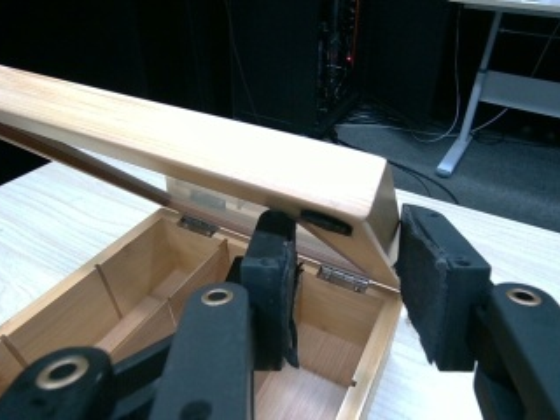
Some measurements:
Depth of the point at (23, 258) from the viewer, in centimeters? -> 42
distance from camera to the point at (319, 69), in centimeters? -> 182
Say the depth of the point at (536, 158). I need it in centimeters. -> 200
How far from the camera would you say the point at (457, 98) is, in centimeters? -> 208
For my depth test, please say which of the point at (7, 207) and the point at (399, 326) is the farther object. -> point at (7, 207)
